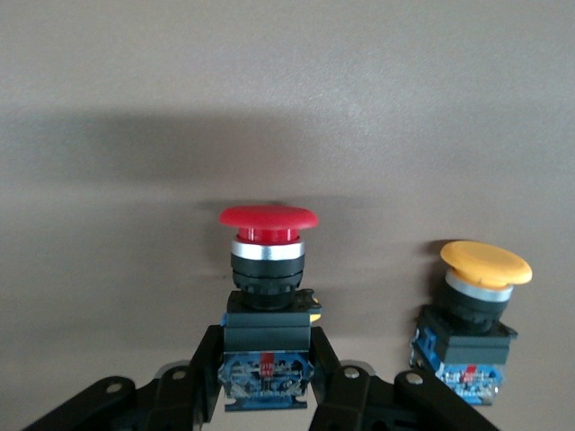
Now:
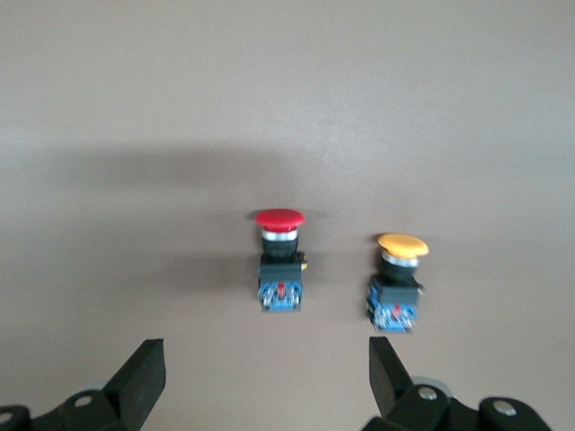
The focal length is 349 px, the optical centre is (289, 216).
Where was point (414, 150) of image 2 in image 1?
[509, 95]
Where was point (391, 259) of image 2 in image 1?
[464, 288]
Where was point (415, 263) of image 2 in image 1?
[507, 295]
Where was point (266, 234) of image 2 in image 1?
[241, 248]
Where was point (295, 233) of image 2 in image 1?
[298, 246]
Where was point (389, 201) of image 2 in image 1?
[459, 185]
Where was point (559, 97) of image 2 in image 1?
out of view
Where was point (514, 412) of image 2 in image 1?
on the gripper
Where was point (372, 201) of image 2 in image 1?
[430, 185]
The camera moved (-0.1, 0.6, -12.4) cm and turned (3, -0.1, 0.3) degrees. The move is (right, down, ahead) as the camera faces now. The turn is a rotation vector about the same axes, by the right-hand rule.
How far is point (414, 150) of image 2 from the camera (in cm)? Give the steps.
In image 1: (509, 95)
Lens distortion: small
Without the rotation = (509, 95) rotated by (-3, 0.1, -0.3) degrees = (506, 114)
Disparity in x = 506 - 414 = 92 px
Pixels from centre = 506 - 289 = 217 px
Depth = (focal length × move right - pixels from centre × move ahead) / disparity = (349 × (-0.1) - 217 × (-12.4)) / 92 = (-34.9 - (-2690.8)) / 92 = 2655.9 / 92 = 28.9 cm
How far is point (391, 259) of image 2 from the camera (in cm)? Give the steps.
In image 1: (464, 288)
Lens distortion: small
Without the rotation = (464, 288) rotated by (-3, 0.1, -0.3) degrees = (467, 306)
Disparity in x = 467 - 391 = 76 px
Pixels from centre = 467 - 289 = 178 px
Depth = (focal length × move right - pixels from centre × move ahead) / disparity = (349 × (-0.1) - 178 × (-12.4)) / 76 = (-34.9 - (-2207.2)) / 76 = 2172.3 / 76 = 28.6 cm
